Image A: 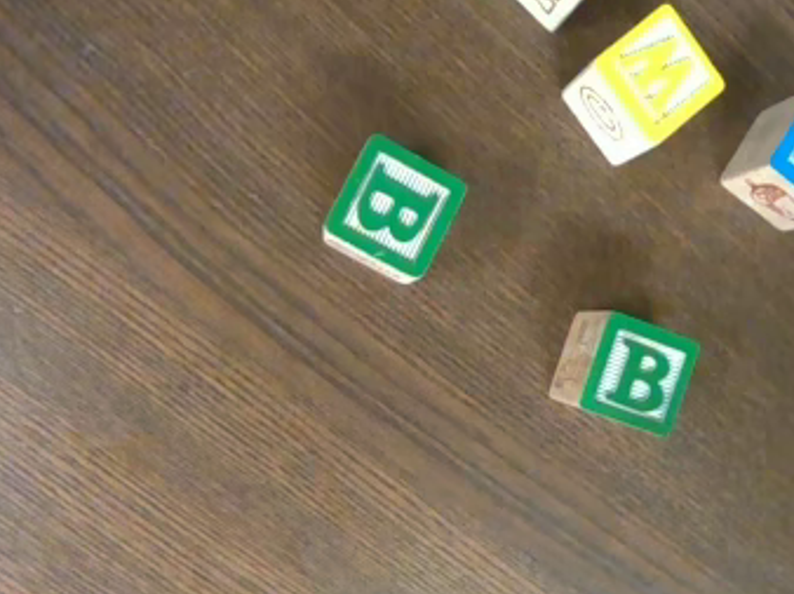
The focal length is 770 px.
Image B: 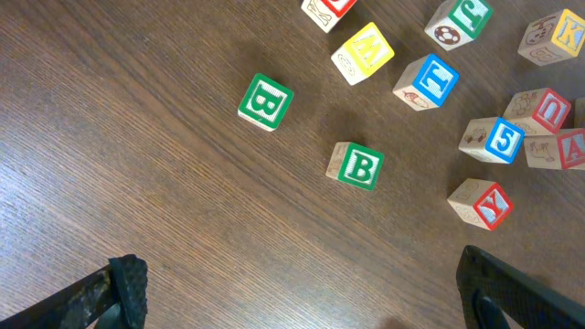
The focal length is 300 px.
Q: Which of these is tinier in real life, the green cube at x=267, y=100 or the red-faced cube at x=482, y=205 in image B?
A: The green cube
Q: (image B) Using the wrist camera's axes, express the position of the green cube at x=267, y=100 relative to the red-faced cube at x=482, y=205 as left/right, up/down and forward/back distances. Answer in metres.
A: Left by 0.173 metres, up by 0.078 metres, back by 0.035 metres
